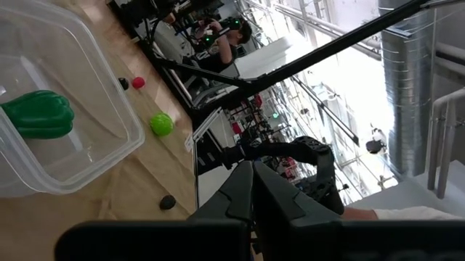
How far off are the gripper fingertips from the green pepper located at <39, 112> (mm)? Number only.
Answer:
211
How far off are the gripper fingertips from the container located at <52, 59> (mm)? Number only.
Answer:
321
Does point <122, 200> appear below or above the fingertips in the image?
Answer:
below
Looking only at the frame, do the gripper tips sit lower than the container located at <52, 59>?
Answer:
yes
